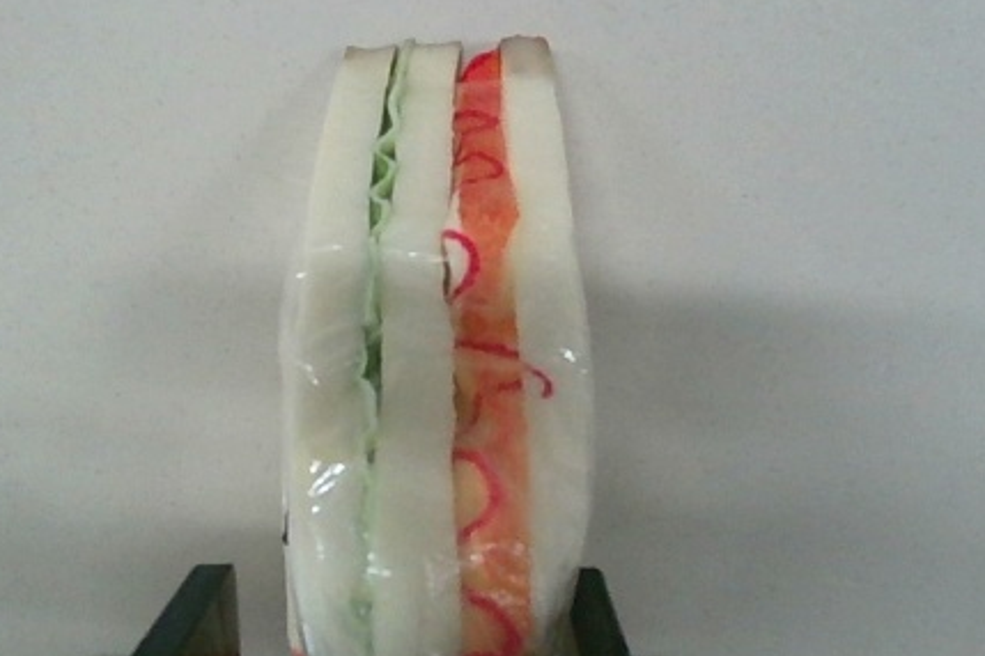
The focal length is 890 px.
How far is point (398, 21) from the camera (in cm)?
20.0
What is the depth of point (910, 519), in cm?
23.5
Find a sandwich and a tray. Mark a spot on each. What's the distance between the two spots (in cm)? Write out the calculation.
Sandwich: pixel (439, 397), depth ≈ 14.7 cm
Tray: pixel (74, 99), depth ≈ 20.1 cm
Difference in the image plane ≈ 10.5 cm
Depth difference = 20.1 − 14.7 = 5.4 cm
Straight-line distance = √(difference in the image plane² + depth difference²) = √(10.5² + 5.4²) = 11.8 cm
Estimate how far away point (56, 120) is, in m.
0.201
